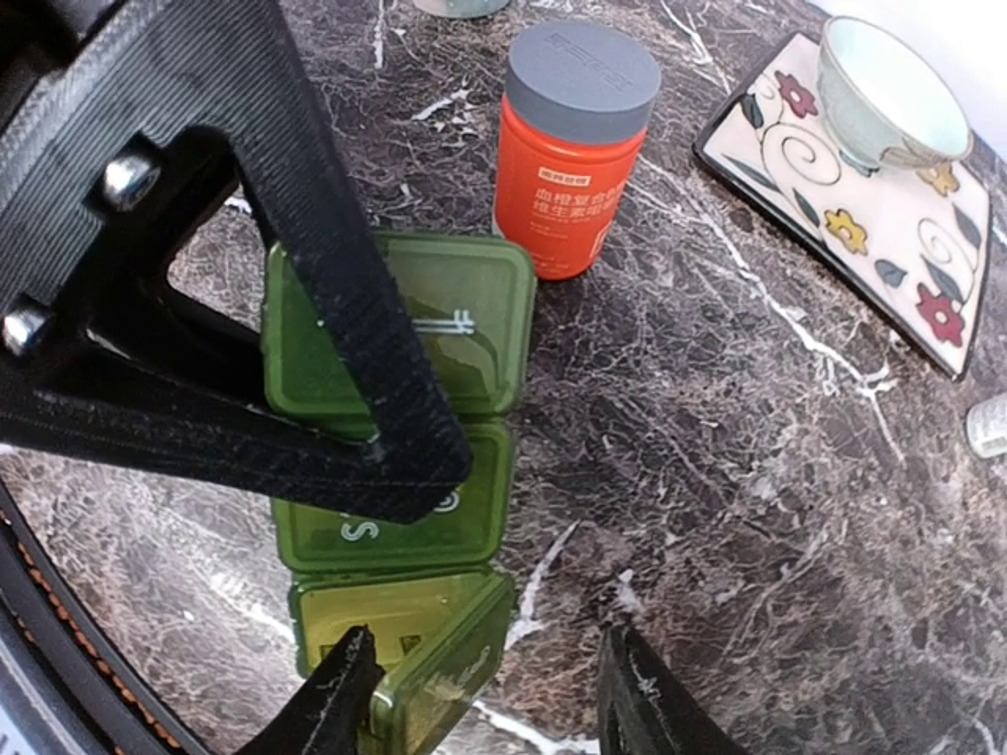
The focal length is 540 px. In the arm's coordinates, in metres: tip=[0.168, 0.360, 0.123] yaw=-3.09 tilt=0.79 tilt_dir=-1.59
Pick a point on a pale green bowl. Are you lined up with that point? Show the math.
Pale green bowl: at (891, 96)
Spot straight below the gripper: (490, 651)
Error right in the picture ≈ 0.279 m
Error up in the picture ≈ 0.284 m
Picture right, in the arm's axes = (cos(yaw), sin(yaw)) = (cos(-3.09), sin(-3.09)) = (-0.999, -0.052)
Picture up, in the arm's axes = (-sin(yaw), cos(yaw)) = (0.052, -0.999)
Move = error right * picture right + error up * picture up = 0.279 * (-0.999, -0.052) + 0.284 * (0.052, -0.999) = (-0.264, -0.298) m
New position = tip + move = (0.168, 0.360) + (-0.264, -0.298) = (-0.096, 0.062) m
Distance to move = sqrt((-0.264)^2 + (-0.298)^2) = 0.398 m
Lined up (within 0.02 m)? 0.398 >= 0.02, so no
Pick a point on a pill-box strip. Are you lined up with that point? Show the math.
Pill-box strip: at (471, 309)
Spot straight below the gripper: (490, 651)
Error right in the picture ≈ -0.004 m
Error up in the picture ≈ 0.054 m
Picture right, in the arm's axes = (cos(yaw), sin(yaw)) = (cos(-3.09), sin(-3.09)) = (-0.999, -0.052)
Picture up, in the arm's axes = (-sin(yaw), cos(yaw)) = (0.052, -0.999)
Move = error right * picture right + error up * picture up = -0.004 * (-0.999, -0.052) + 0.054 * (0.052, -0.999) = (0.007, -0.054) m
New position = tip + move = (0.168, 0.360) + (0.007, -0.054) = (0.175, 0.306) m
Distance to move = sqrt(0.007^2 + (-0.054)^2) = 0.054 m
Lined up (within 0.02 m)? 0.054 >= 0.02, so no
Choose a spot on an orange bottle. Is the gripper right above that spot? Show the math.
Orange bottle: at (567, 164)
Spot straight below the gripper: (490, 651)
Error right in the picture ≈ 0.028 m
Error up in the picture ≈ 0.141 m
Picture right, in the arm's axes = (cos(yaw), sin(yaw)) = (cos(-3.09), sin(-3.09)) = (-0.999, -0.052)
Picture up, in the arm's axes = (-sin(yaw), cos(yaw)) = (0.052, -0.999)
Move = error right * picture right + error up * picture up = 0.028 * (-0.999, -0.052) + 0.141 * (0.052, -0.999) = (-0.021, -0.142) m
New position = tip + move = (0.168, 0.360) + (-0.021, -0.142) = (0.147, 0.218) m
Distance to move = sqrt((-0.021)^2 + (-0.142)^2) = 0.144 m
Lined up (within 0.02 m)? 0.144 >= 0.02, so no
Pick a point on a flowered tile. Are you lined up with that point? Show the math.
Flowered tile: at (818, 197)
Spot straight below the gripper: (490, 651)
Error right in the picture ≈ 0.202 m
Error up in the picture ≈ 0.207 m
Picture right, in the arm's axes = (cos(yaw), sin(yaw)) = (cos(-3.09), sin(-3.09)) = (-0.999, -0.052)
Picture up, in the arm's axes = (-sin(yaw), cos(yaw)) = (0.052, -0.999)
Move = error right * picture right + error up * picture up = 0.202 * (-0.999, -0.052) + 0.207 * (0.052, -0.999) = (-0.191, -0.217) m
New position = tip + move = (0.168, 0.360) + (-0.191, -0.217) = (-0.023, 0.143) m
Distance to move = sqrt((-0.191)^2 + (-0.217)^2) = 0.289 m
Lined up (within 0.02 m)? 0.289 >= 0.02, so no
